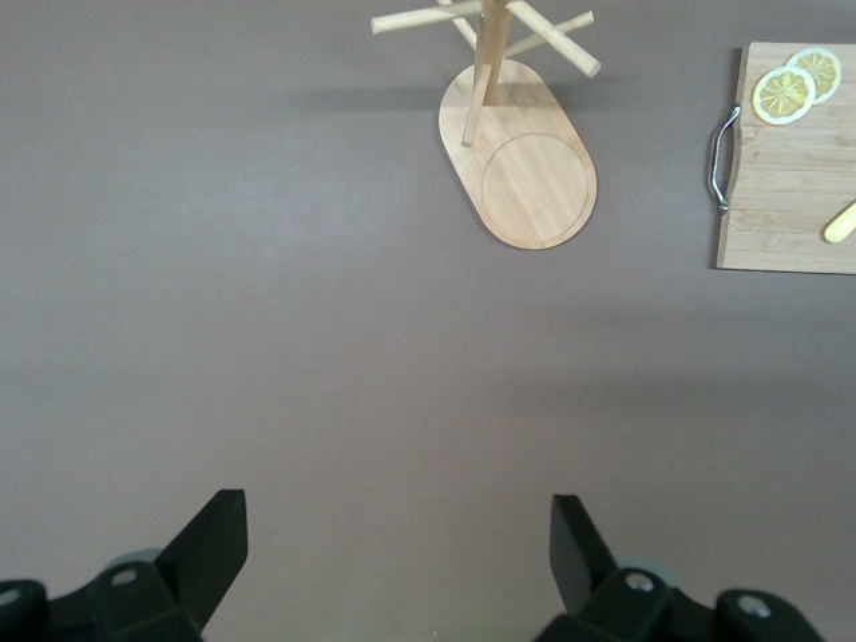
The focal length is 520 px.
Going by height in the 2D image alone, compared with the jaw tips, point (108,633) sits lower.
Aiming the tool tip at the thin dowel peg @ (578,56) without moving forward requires 9.8 cm to the right and 21.1 cm up.
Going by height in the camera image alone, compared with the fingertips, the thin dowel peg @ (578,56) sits higher.
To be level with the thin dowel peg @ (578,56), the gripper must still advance 16.6 cm.
